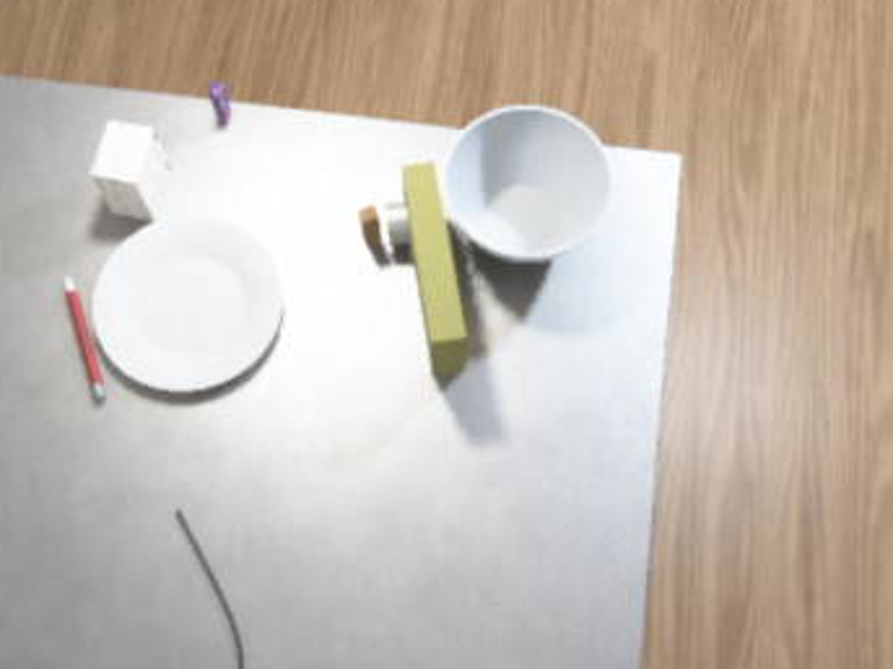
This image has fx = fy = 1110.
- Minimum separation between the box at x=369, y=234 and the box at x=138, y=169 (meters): 0.23 m
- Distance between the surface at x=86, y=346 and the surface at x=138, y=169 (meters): 0.19 m
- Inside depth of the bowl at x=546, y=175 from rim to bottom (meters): 0.09 m
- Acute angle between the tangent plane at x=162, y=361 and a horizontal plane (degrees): 17 degrees
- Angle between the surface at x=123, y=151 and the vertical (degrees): 90 degrees
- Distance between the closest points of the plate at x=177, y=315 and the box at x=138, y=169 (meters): 0.01 m
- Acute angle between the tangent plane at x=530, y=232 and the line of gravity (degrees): 90 degrees
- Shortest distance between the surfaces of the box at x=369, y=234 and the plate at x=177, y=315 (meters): 0.10 m
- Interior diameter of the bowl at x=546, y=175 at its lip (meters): 0.17 m
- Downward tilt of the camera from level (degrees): 69 degrees
